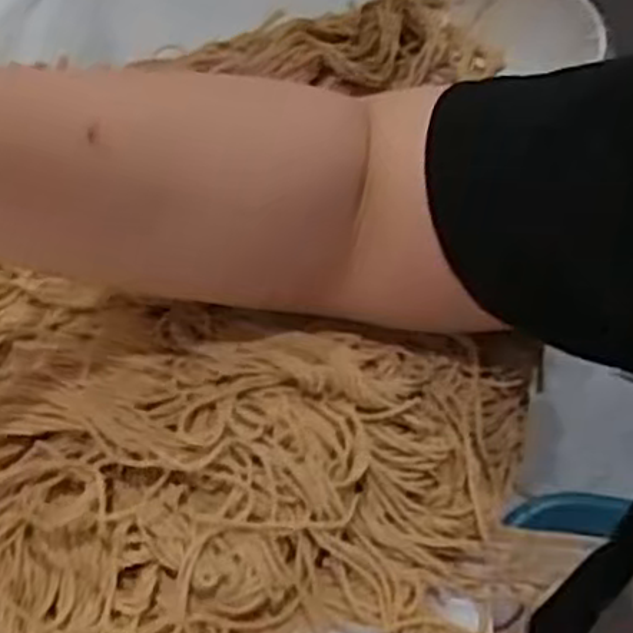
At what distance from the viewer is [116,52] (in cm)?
57.0

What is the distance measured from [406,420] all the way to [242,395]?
0.063 meters

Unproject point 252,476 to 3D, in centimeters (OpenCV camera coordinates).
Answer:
(-2.3, 5.6, 35.4)

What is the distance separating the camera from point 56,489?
1.159 feet

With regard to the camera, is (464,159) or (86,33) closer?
(464,159)

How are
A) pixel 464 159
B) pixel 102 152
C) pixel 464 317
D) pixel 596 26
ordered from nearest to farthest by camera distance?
pixel 102 152 < pixel 464 159 < pixel 464 317 < pixel 596 26

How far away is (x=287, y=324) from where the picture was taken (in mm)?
393

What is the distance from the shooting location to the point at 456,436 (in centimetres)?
38.6

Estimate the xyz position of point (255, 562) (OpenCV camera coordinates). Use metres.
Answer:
(-0.022, 0.085, 0.349)

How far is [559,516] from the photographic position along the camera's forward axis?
698mm

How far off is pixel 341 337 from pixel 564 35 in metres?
0.457

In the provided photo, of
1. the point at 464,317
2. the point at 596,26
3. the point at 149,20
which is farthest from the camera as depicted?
the point at 596,26

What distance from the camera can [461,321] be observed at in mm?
386

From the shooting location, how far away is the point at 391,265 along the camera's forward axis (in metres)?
0.368

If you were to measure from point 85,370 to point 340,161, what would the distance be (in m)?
0.121

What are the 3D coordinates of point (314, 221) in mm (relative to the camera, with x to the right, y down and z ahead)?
(-1, -34, 348)

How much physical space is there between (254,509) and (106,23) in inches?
13.42

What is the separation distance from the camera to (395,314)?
0.384 metres

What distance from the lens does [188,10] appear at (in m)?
0.567

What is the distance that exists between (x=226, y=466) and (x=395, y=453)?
0.064 m

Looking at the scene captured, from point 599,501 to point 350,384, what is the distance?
1.279 feet

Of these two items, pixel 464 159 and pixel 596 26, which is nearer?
pixel 464 159

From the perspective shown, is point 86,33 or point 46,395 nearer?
point 46,395
